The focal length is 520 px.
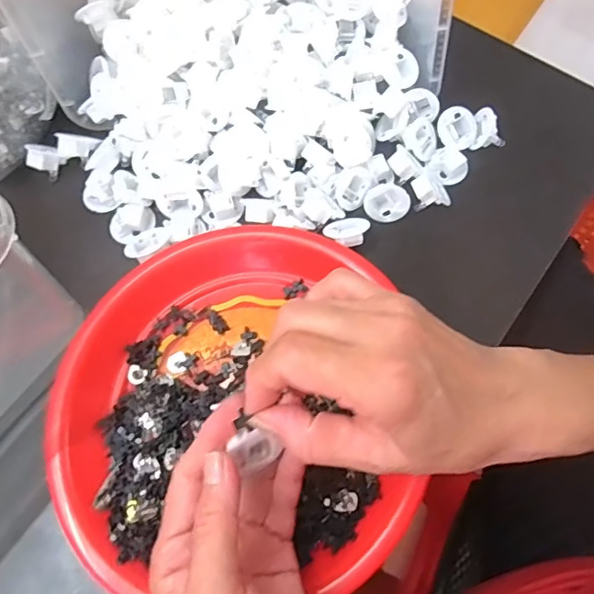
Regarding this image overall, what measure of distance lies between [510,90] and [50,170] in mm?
381

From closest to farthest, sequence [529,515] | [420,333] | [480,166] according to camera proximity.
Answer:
[420,333], [480,166], [529,515]

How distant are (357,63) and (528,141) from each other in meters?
0.156

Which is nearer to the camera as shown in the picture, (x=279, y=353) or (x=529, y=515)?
(x=279, y=353)

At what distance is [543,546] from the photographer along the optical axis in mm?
490

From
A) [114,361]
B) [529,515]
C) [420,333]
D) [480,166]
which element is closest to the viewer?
[420,333]

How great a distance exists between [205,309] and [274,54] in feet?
0.669

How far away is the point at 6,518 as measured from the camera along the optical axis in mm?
355

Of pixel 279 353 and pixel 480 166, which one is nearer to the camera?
pixel 279 353

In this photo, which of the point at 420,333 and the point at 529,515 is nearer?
the point at 420,333

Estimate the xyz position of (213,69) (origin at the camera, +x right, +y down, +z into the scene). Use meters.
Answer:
(-0.065, -0.181, 0.399)

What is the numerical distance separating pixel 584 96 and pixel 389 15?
17.9 cm

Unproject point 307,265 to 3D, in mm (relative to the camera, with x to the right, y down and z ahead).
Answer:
(9, -24, 367)

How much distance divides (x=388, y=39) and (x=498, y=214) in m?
0.173

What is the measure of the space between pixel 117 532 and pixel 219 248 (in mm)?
182

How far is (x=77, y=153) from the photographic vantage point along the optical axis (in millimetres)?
417

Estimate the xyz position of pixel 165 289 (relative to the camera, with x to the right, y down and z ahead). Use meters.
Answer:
(-0.089, -0.007, 0.372)

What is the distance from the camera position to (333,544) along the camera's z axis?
310mm

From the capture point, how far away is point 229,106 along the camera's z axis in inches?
15.66

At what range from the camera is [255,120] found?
1.303 ft

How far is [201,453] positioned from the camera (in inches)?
10.22

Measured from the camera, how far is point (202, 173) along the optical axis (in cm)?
39.2

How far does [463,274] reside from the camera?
0.417m
